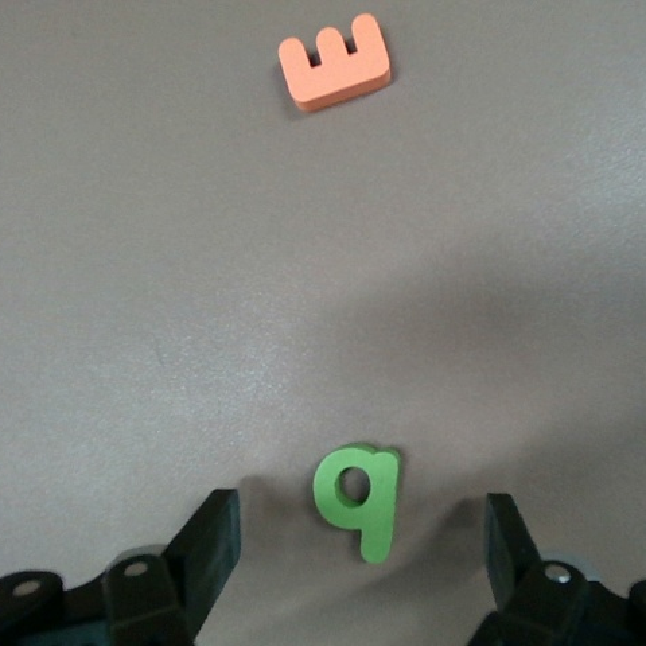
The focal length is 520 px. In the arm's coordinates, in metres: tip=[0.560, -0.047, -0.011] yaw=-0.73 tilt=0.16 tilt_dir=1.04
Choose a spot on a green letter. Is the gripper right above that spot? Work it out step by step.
Green letter: at (370, 517)
Where the gripper would land: (361, 526)
Error right in the picture ~ 0.004 m
Error up in the picture ~ 0.006 m
Picture right, in the arm's axes = (cos(yaw), sin(yaw)) = (cos(-0.73), sin(-0.73)) = (0.745, -0.667)
Picture up, in the arm's axes = (-sin(yaw), cos(yaw)) = (0.667, 0.745)
Move = error right * picture right + error up * picture up = 0.004 * (0.745, -0.667) + 0.006 * (0.667, 0.745) = (0.007, 0.002) m
Target = tip + move = (0.560, -0.047) + (0.007, 0.002) = (0.567, -0.045) m
Distance to move = sqrt(0.007**2 + 0.002**2) = 0.007 m
Lined up (within 0.02 m)? 0.007 < 0.02, so yes
